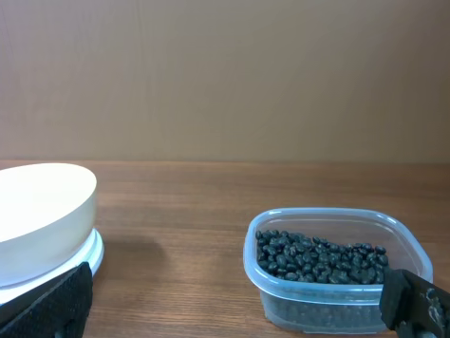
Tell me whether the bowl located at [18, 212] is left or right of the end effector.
left
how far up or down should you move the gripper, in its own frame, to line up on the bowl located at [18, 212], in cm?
down 13.3
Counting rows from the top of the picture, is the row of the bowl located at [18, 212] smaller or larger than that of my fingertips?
smaller
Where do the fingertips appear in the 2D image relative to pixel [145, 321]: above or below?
above
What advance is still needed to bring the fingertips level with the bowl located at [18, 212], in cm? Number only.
24.7
